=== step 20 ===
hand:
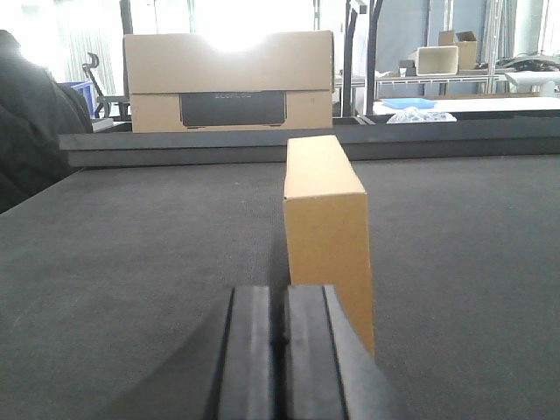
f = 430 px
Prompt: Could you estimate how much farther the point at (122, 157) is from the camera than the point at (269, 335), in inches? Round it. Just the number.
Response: 37

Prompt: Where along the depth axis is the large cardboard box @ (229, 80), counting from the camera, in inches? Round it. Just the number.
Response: 39

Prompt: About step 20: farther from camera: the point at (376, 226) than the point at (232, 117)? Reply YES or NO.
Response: NO

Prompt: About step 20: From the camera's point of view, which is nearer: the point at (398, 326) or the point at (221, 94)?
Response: point at (398, 326)

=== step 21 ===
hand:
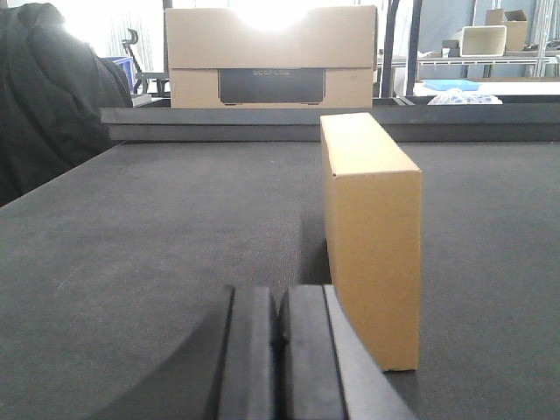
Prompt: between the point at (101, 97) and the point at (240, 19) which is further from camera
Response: point at (101, 97)

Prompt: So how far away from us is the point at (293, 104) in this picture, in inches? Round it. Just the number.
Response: 40

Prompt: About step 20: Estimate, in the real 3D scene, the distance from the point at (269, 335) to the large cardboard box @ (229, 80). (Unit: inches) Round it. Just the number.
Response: 38

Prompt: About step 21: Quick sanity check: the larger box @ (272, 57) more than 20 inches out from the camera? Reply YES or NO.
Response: YES

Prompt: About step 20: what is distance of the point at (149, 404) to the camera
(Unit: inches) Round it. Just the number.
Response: 3

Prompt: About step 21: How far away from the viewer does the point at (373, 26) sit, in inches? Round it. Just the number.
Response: 38

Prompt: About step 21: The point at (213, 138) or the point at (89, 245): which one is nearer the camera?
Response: point at (89, 245)

